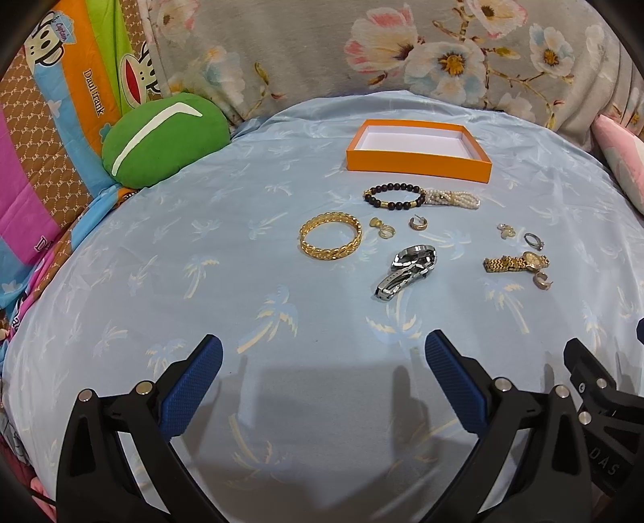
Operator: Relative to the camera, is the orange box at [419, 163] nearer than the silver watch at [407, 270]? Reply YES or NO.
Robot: NO.
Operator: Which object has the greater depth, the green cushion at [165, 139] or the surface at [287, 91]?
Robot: The surface at [287, 91].
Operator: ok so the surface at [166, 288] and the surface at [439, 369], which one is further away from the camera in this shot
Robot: The surface at [166, 288].
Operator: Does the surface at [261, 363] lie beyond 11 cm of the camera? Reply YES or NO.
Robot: YES.
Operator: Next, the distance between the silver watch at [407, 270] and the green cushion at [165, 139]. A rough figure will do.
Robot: 60 cm.
